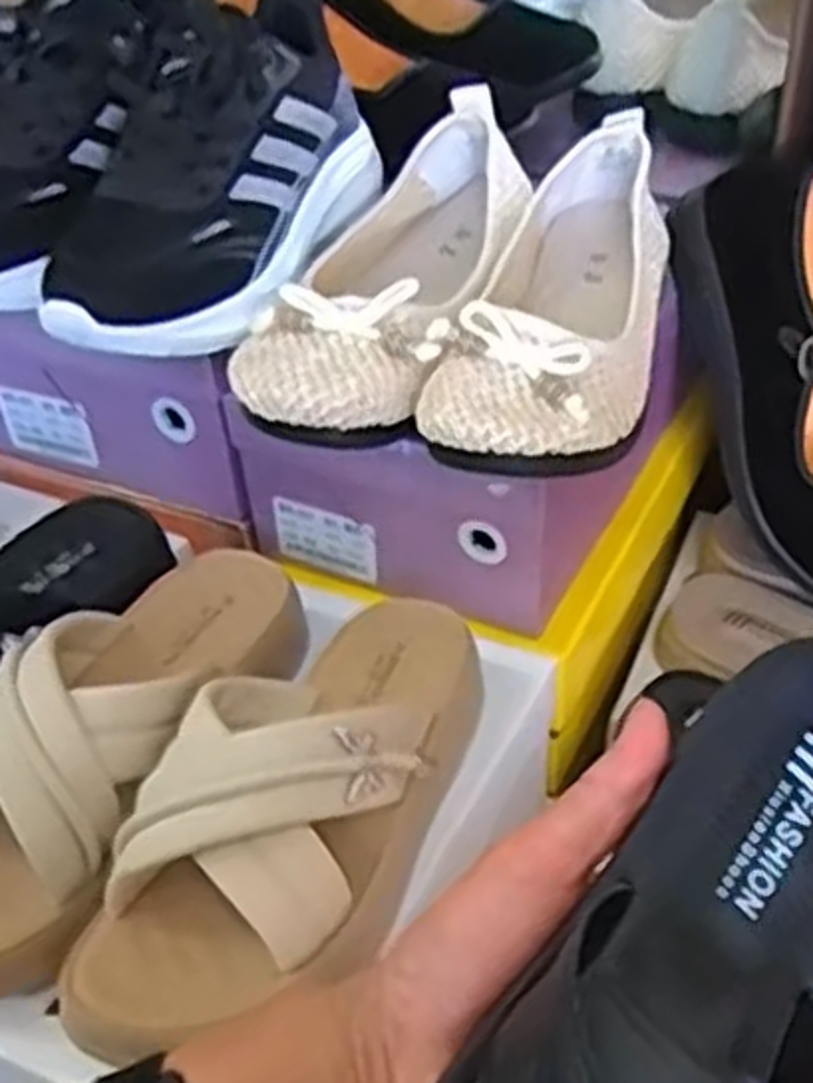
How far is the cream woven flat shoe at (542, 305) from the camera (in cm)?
58.1
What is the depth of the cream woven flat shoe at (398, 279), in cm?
59.6
